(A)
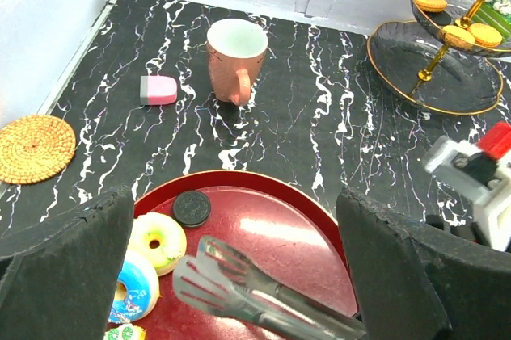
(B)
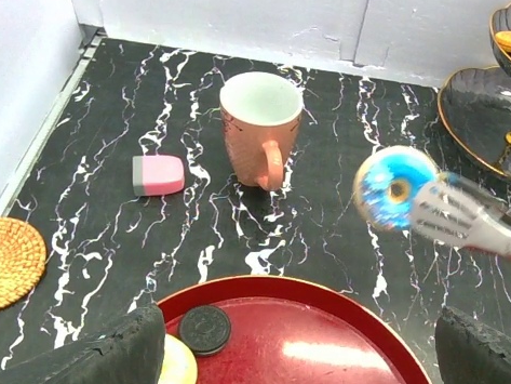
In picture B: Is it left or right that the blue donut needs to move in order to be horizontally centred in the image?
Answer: left
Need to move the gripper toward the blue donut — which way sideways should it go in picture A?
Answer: left
